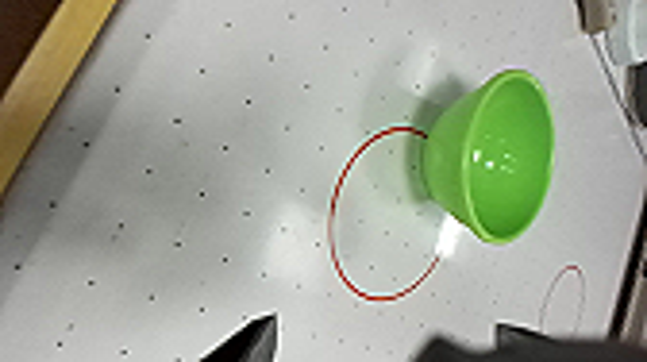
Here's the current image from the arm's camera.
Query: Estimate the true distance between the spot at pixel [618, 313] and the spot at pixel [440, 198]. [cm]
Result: 55.1
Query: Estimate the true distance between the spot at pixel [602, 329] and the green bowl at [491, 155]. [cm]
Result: 46.6
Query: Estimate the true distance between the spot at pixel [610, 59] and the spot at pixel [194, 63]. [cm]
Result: 51.8
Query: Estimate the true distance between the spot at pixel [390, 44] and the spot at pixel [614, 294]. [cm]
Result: 57.7
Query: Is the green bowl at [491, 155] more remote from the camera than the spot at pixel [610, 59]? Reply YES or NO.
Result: NO
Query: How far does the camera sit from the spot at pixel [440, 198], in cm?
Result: 23.2
